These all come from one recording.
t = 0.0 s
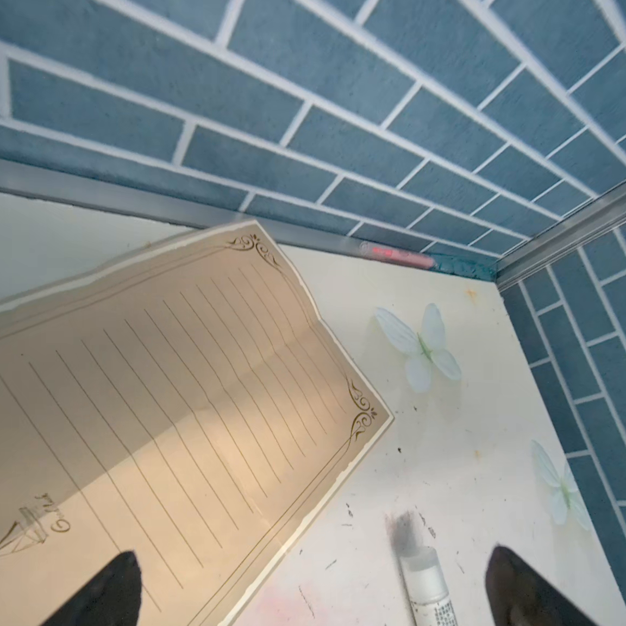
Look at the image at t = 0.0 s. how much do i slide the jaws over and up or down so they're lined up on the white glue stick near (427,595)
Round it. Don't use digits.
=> right eight centimetres, down fifteen centimetres
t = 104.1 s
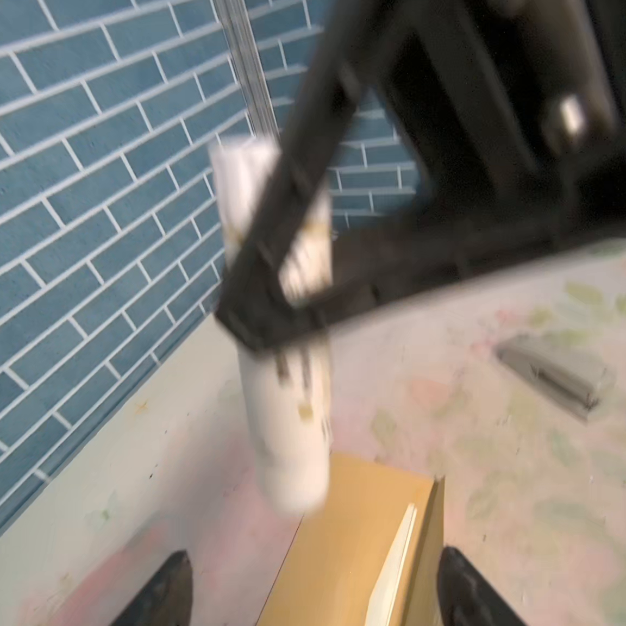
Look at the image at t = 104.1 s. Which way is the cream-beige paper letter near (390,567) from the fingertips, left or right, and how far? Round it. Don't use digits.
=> right seven centimetres
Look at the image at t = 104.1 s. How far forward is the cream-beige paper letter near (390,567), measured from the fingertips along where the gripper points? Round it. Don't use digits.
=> fourteen centimetres
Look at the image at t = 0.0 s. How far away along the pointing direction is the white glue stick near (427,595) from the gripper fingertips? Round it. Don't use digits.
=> eight centimetres
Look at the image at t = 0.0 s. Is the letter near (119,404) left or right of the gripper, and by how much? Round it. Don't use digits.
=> left ten centimetres
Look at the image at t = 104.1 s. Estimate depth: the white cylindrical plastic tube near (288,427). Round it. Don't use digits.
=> nine centimetres
